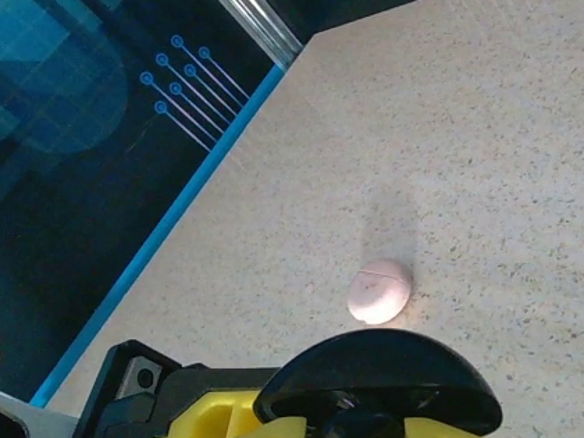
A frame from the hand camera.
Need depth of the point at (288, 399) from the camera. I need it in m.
0.101 metres.
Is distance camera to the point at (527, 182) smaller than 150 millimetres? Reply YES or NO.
NO.
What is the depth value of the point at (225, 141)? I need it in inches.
33.5 inches.
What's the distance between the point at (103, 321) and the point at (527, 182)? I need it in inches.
23.3 inches.
